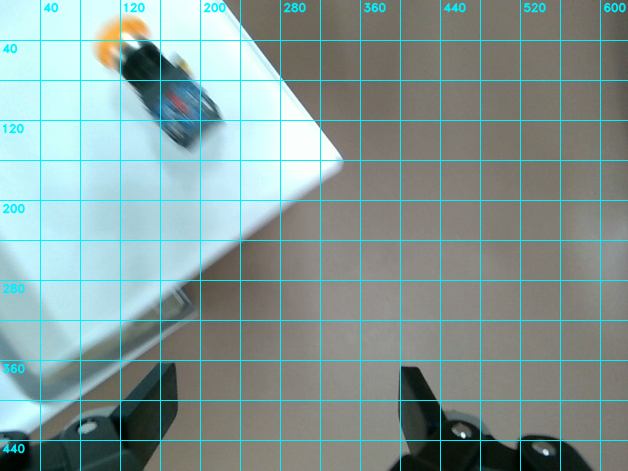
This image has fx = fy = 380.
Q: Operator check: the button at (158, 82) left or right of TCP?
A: Left.
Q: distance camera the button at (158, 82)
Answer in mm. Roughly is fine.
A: 232 mm.
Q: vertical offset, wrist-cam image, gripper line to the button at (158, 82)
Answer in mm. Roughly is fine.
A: 146 mm up.
